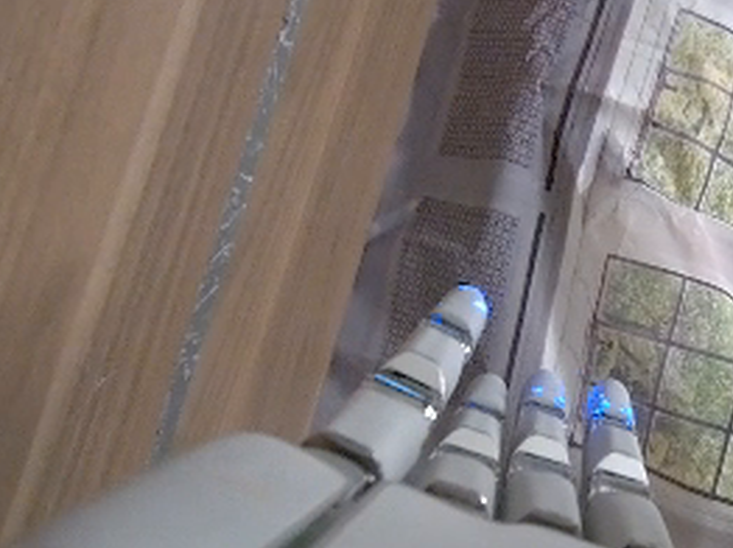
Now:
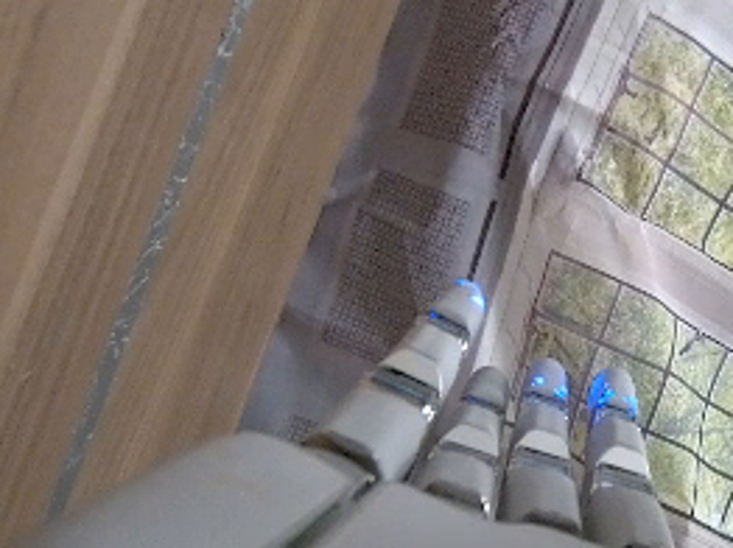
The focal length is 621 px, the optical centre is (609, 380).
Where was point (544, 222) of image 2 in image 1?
[596, 227]
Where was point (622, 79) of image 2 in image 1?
[660, 75]
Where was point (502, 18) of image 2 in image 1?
[534, 31]
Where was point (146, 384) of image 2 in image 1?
[214, 416]
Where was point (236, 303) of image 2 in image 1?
[294, 336]
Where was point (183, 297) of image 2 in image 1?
[247, 319]
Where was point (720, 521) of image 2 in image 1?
out of view
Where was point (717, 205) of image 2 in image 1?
out of view
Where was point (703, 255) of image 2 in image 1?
out of view
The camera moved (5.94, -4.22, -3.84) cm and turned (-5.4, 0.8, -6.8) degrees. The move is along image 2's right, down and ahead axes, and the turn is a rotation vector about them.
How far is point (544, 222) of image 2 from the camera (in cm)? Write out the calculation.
Match in image 1: (596, 227)
Lens distortion: small, but non-square pixels can throw off triangulation
Depth ≈ 56.6 cm
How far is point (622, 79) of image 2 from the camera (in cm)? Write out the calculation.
Match in image 1: (660, 75)
Lens distortion: small, but non-square pixels can throw off triangulation
Depth ≈ 56.7 cm
